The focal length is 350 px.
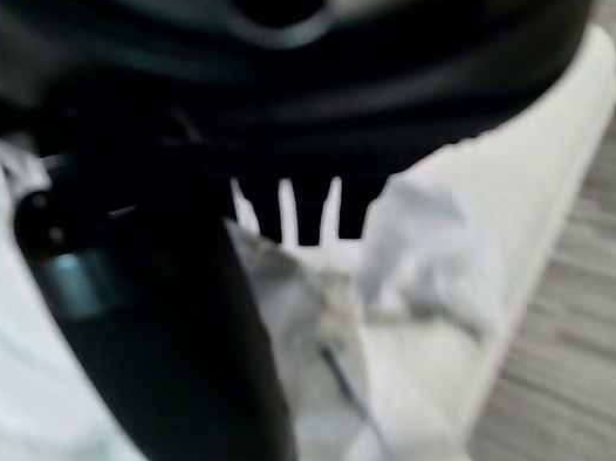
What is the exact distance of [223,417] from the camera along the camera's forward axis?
74 mm

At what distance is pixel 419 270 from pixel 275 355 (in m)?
0.106

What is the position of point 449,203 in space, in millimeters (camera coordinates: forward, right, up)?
(250, 98, 19)

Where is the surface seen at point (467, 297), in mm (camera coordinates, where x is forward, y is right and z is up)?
(221, 100, -43)

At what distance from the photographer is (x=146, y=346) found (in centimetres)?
6.2

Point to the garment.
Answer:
(421, 249)

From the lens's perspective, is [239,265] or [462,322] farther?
[462,322]

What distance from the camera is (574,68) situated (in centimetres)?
43.0

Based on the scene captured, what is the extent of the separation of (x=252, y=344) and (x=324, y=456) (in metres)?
0.102

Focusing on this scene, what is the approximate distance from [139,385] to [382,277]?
0.162m

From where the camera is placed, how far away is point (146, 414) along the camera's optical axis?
0.067 meters

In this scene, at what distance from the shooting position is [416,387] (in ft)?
0.585

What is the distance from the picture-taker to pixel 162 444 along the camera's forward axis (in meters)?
0.071

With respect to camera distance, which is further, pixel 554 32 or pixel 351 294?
pixel 351 294

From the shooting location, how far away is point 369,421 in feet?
0.521

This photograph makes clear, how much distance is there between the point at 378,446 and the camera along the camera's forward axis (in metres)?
0.156

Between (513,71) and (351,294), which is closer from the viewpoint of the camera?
(513,71)

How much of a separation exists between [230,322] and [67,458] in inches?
5.11
